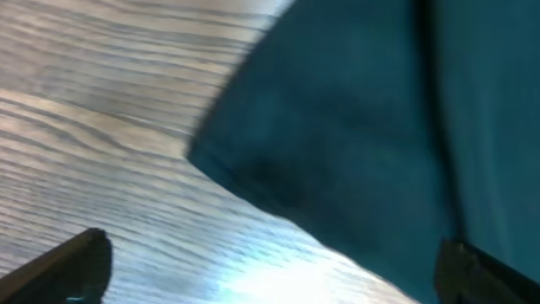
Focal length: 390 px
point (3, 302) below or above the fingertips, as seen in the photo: below
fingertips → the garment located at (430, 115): 11.6 centimeters
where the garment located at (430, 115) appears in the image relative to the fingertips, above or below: above
